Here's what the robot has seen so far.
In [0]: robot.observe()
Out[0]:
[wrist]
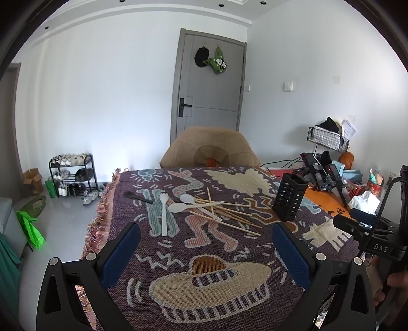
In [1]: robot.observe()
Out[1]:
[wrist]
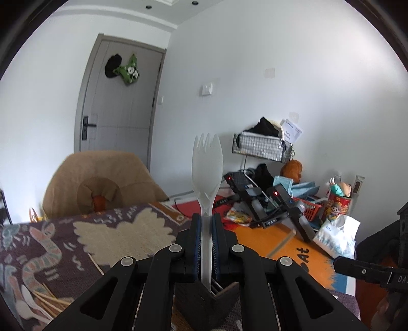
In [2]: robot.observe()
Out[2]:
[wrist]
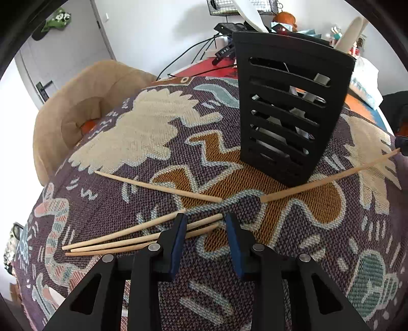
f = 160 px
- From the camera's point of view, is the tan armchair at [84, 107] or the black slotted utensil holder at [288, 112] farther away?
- the tan armchair
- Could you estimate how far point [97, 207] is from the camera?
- 6.2 inches
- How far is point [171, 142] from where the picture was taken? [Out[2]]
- 7.7 inches
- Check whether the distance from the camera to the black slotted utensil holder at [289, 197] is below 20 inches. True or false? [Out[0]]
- true
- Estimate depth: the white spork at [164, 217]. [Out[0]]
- 15.1 inches
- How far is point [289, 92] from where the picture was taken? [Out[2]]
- 2.9 inches
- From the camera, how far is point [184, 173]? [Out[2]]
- 6.4 inches
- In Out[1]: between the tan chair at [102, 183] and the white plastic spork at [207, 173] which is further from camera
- the tan chair
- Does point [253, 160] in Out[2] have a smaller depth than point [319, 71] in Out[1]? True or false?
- true
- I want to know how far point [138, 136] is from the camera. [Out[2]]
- 8.6 inches
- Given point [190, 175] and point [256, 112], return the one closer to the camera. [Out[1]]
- point [256, 112]
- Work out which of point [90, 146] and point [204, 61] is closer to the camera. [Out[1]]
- point [204, 61]
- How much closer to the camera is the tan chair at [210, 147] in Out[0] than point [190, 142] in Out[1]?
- 10.7 inches
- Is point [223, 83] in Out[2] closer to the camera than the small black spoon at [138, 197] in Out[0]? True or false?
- true
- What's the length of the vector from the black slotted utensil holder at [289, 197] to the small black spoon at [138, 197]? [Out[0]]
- 17.3 inches
